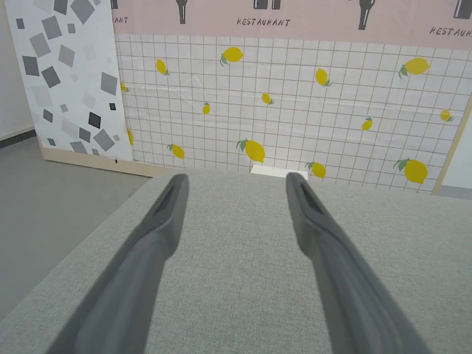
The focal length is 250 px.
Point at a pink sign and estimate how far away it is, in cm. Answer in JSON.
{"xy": [436, 18], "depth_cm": 70.9}
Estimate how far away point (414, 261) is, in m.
0.29
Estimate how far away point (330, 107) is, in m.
0.88
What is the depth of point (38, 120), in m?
1.24
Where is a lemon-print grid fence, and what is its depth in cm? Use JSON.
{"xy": [306, 128], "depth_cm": 93.4}
